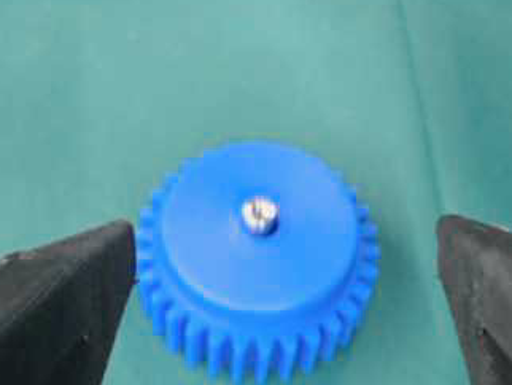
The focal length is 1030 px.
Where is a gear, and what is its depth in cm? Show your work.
Pixel: (258, 247)
Edge pixels: (258, 142), (258, 382)
Span in pixels = 382 - 142 = 240 px
True span ≈ 9.2 cm
Distance from the camera = focal length × true span / span in pixels = 1030 × 9.2 / 240 = 39.5 cm
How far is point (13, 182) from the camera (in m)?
0.42
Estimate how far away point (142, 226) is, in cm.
39.1
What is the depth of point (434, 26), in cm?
49.3
